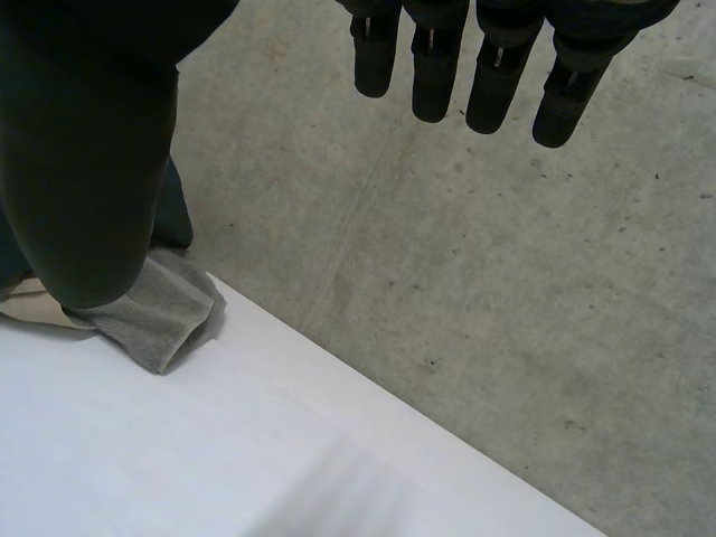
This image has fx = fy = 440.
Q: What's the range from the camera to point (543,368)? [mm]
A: The camera is 612 millimetres from point (543,368).
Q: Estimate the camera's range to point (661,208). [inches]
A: Roughly 21.7 inches.
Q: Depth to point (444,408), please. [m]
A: Close to 0.666 metres.
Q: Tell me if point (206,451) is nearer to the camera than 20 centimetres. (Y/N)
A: N
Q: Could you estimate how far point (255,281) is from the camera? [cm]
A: About 78.1 centimetres.
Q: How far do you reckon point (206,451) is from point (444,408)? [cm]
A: About 38.3 centimetres apart.
